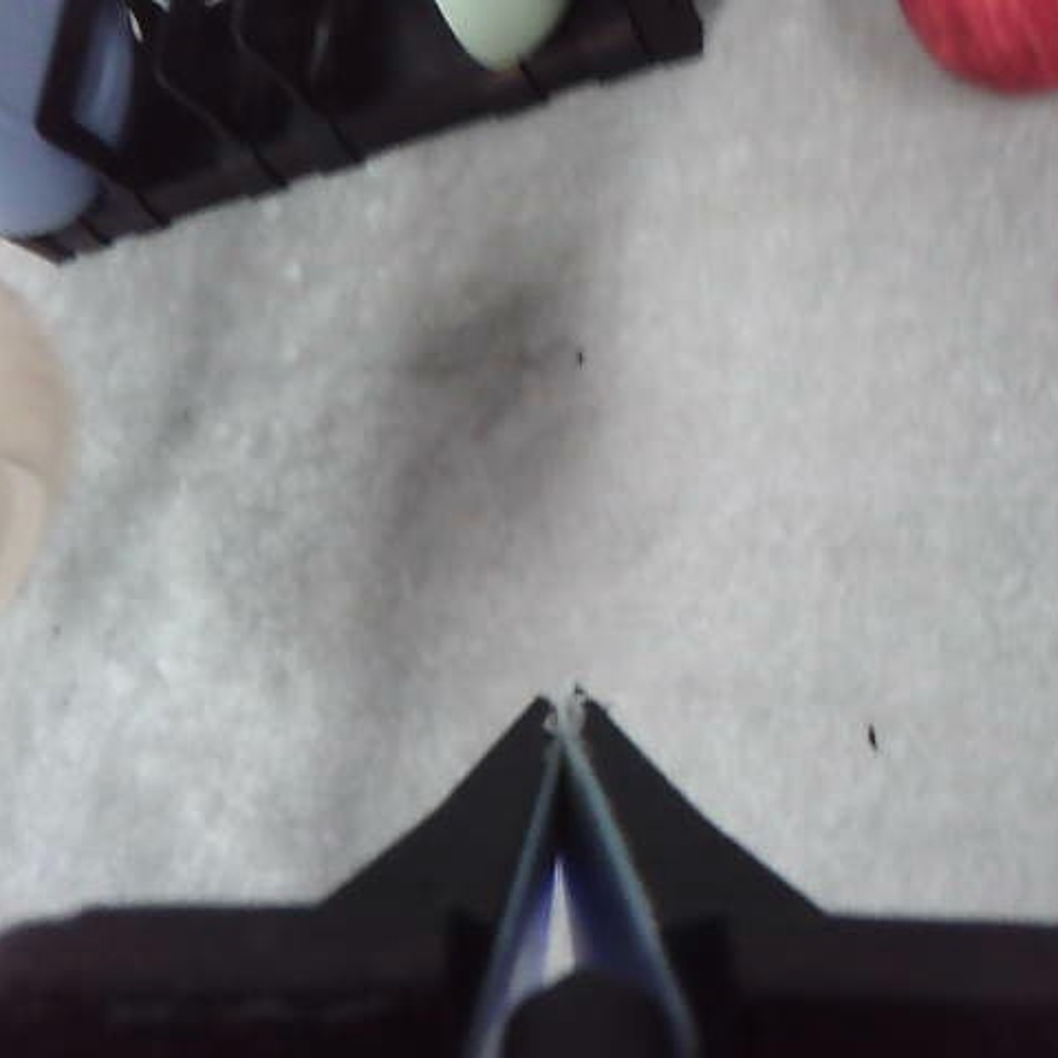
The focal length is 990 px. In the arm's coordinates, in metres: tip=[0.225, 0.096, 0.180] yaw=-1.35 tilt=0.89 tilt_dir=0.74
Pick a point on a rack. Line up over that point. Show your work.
Rack: pixel (296, 100)
Where the gripper would land: (919, 848)
Gap right in the image ≈ -0.210 m
Gap up in the image ≈ 0.307 m
Image right, in the arm's axes = (cos(yaw), sin(yaw)) = (cos(-1.35), sin(-1.35)) = (0.219, -0.976)
Image up, in the arm's axes = (-sin(yaw), cos(yaw)) = (0.976, 0.219)
Move = gap right · image right + gap up · image up = -0.210 · (0.219, -0.976) + 0.307 · (0.976, 0.219) = (0.254, 0.272) m
New position = tip + move = (0.225, 0.096) + (0.254, 0.272) = (0.479, 0.368) m
Length of the move = √(0.254² + 0.272²) = 0.372 m
Lined up before the move (within 0.02 m)? 0.372 ≥ 0.02, so no
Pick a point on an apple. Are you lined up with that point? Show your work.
Apple: pixel (1032, 34)
Where the gripper would land: (919, 848)
Gap right in the image ≈ 0.064 m
Gap up in the image ≈ 0.196 m
Image right, in the arm's axes = (cos(yaw), sin(yaw)) = (cos(-1.35), sin(-1.35)) = (0.219, -0.976)
Image up, in the arm's axes = (-sin(yaw), cos(yaw)) = (0.976, 0.219)
Move = gap right · image right + gap up · image up = 0.064 · (0.219, -0.976) + 0.196 · (0.976, 0.219) = (0.205, -0.020) m
New position = tip + move = (0.225, 0.096) + (0.205, -0.020) = (0.430, 0.076) m
Length of the move = √(0.205² + (-0.020)²) = 0.206 m
Lined up (within 0.02 m)? 0.206 ≥ 0.02, so no
